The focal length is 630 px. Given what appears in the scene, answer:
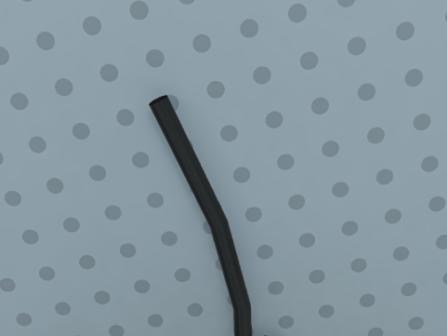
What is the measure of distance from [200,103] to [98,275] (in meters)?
0.067

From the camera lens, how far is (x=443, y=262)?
20.9 centimetres

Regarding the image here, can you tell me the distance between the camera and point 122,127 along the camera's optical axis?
18.7 cm

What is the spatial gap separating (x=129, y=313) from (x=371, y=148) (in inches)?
3.75

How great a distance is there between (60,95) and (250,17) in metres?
0.060

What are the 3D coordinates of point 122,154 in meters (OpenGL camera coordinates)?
(-0.031, 0.004, -0.190)

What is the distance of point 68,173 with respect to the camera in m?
0.191

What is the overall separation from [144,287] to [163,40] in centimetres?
8.1

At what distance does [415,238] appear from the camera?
0.675ft

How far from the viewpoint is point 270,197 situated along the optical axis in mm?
198

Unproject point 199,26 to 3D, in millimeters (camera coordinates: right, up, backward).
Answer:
(-7, 40, -178)

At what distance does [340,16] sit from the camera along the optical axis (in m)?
0.179

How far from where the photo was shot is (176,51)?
18.0 centimetres

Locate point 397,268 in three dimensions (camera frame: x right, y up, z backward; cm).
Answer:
(5.7, -3.3, -20.9)

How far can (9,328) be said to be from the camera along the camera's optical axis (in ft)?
0.685

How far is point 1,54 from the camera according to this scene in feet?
0.581
